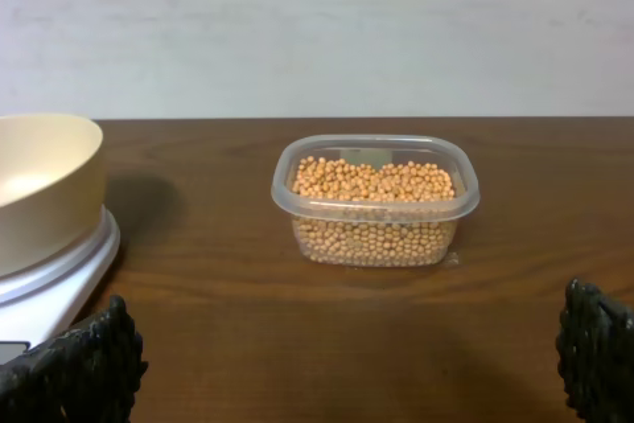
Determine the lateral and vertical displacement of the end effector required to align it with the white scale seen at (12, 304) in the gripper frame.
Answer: 8.8 inches left; 5.0 inches down
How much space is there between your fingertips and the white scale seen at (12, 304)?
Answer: roughly 11.8 inches
